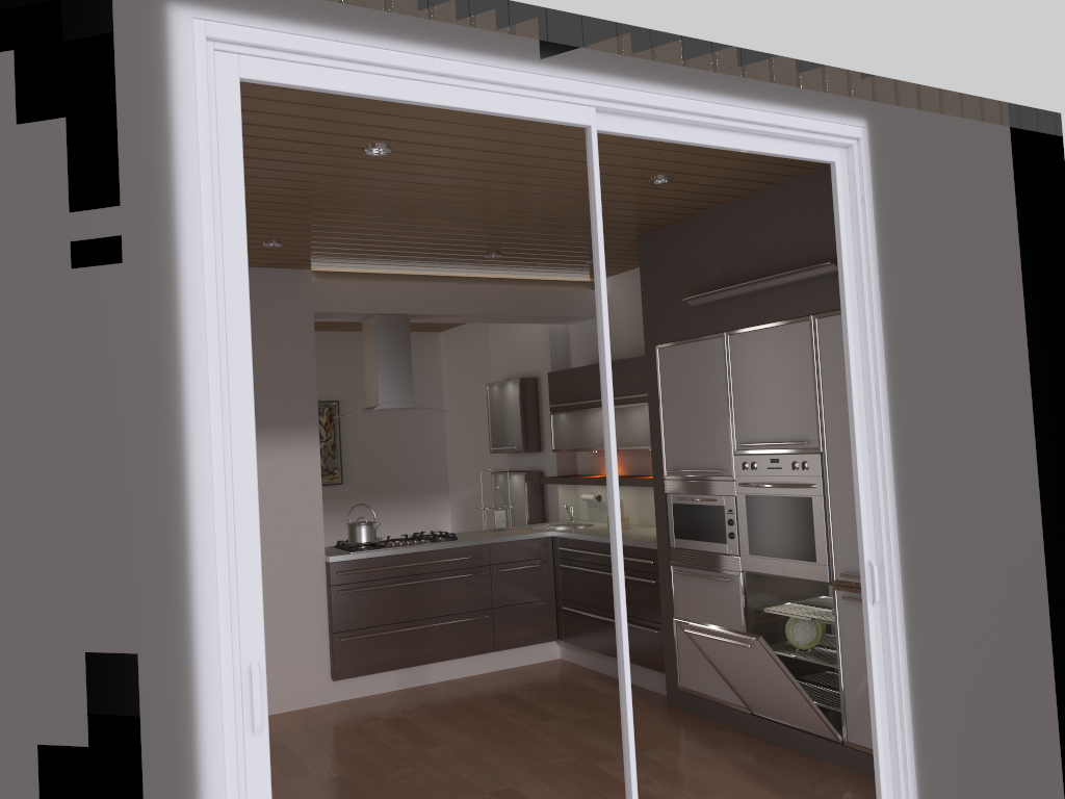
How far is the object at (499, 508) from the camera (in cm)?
668.7
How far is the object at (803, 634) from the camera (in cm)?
461.5
